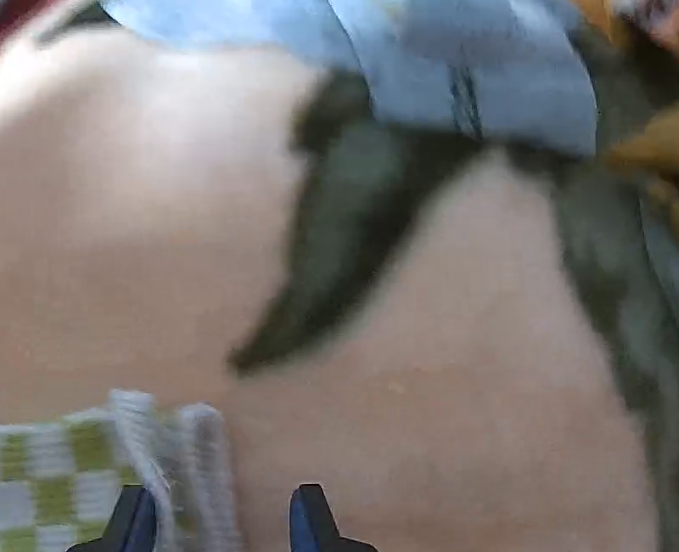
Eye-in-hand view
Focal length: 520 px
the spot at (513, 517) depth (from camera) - 14.0 centimeters
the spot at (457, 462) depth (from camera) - 14.8 centimeters
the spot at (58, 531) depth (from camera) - 12.4 centimeters
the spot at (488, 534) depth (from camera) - 13.8 centimeters
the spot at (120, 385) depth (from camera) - 16.3 centimeters
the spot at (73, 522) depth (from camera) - 12.5 centimeters
